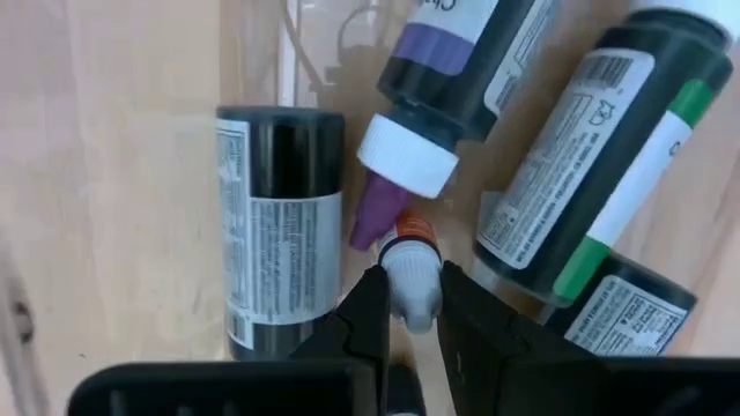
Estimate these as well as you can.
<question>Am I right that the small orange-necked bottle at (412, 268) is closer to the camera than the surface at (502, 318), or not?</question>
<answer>nope</answer>
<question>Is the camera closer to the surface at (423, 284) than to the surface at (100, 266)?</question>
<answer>yep</answer>
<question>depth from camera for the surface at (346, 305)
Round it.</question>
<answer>about 8 cm</answer>
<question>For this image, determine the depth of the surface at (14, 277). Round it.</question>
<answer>about 14 cm</answer>
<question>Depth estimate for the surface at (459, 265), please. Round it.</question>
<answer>about 15 cm</answer>
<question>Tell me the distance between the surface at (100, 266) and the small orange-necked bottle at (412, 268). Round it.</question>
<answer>about 12 cm</answer>
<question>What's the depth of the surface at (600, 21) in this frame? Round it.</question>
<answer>about 12 cm</answer>
